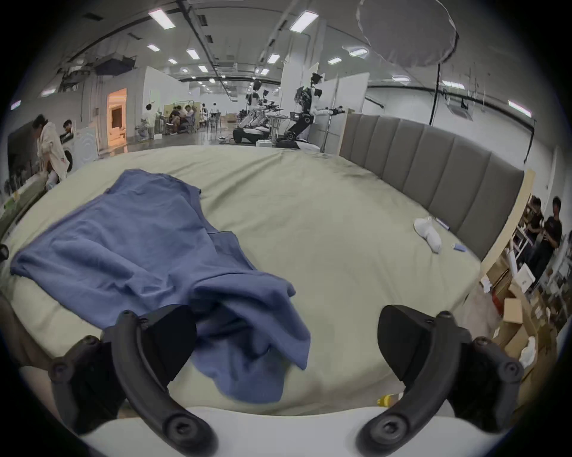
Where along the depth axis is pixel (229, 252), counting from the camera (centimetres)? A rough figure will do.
21

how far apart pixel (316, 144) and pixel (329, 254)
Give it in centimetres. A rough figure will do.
394

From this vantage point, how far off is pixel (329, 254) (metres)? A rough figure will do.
0.25

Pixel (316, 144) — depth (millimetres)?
3586

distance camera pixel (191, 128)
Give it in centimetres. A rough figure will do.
510

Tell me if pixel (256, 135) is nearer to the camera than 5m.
yes

